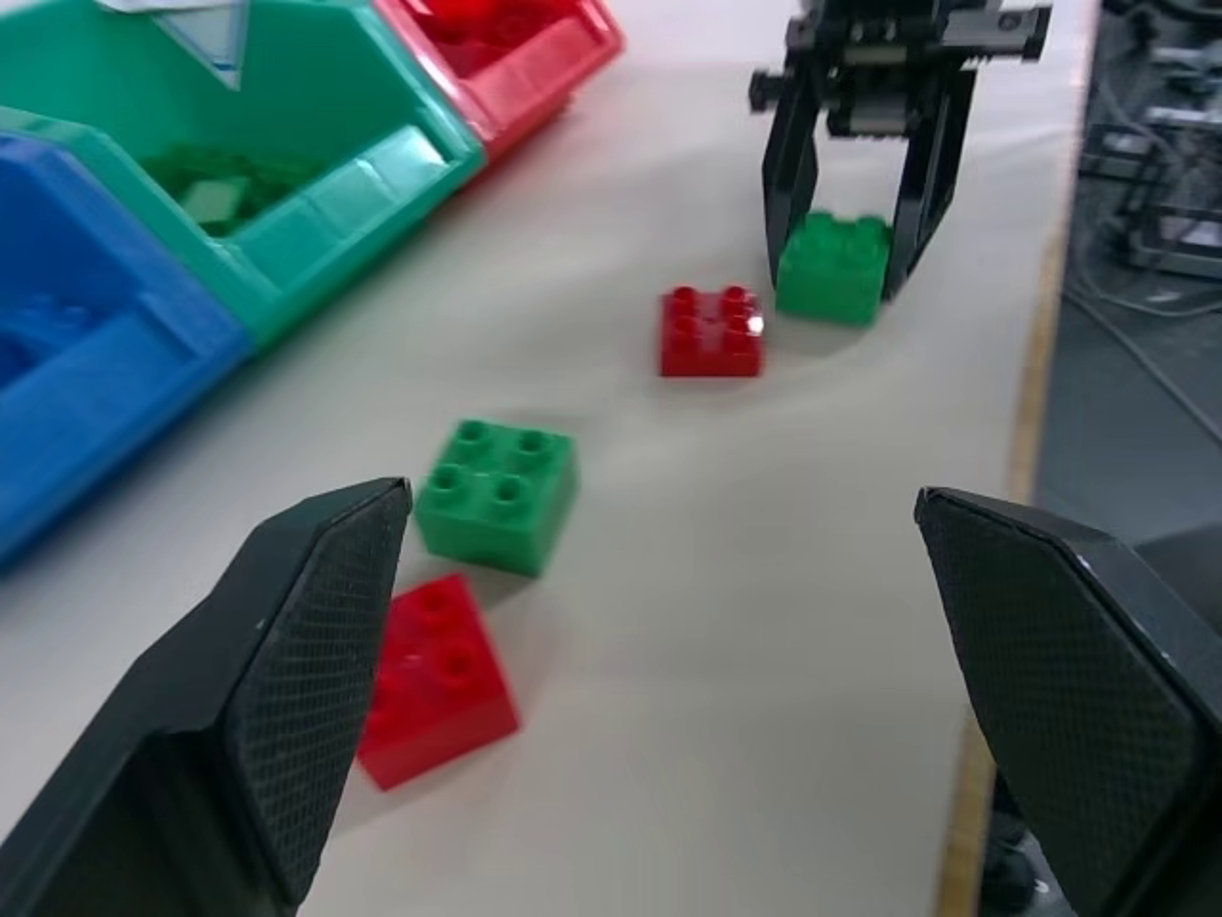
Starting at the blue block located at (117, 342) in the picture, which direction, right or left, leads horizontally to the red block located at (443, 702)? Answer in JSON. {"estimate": "right"}
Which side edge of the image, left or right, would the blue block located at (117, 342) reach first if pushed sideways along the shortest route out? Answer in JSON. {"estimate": "left"}
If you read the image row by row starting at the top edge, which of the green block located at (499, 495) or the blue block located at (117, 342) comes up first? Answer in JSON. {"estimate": "the blue block"}
